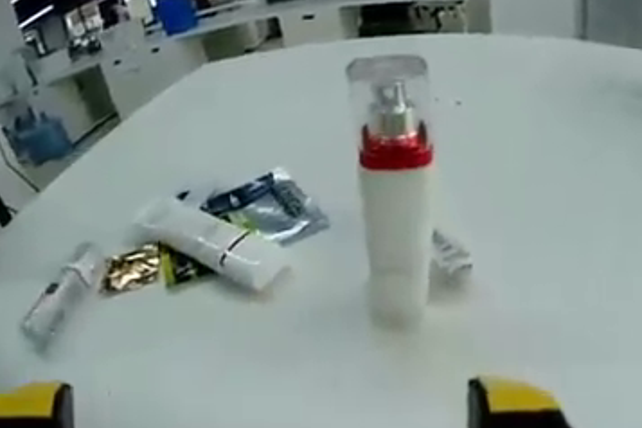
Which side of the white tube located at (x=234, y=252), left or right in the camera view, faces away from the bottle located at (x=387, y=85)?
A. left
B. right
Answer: A.
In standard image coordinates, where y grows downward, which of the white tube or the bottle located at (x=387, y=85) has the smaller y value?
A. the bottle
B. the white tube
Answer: A.
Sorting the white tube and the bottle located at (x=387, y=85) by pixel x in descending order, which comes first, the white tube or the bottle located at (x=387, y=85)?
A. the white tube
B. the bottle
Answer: B.
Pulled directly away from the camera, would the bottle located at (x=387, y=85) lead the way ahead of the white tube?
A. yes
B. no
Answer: B.
